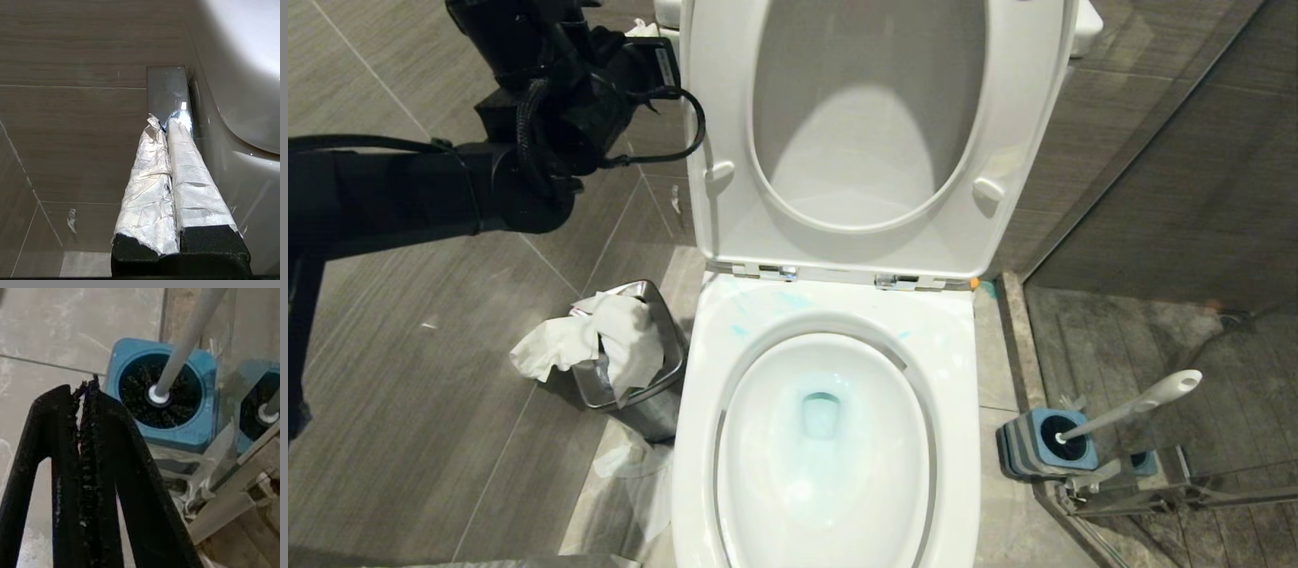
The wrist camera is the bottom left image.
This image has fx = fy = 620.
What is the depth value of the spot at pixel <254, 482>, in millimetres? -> 462 mm.
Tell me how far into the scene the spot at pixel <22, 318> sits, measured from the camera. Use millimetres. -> Roughly 772 mm.
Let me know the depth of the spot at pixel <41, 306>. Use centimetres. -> The depth is 78.4 cm.
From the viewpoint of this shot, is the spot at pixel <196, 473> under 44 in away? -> Yep
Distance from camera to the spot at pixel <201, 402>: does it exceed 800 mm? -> Nope
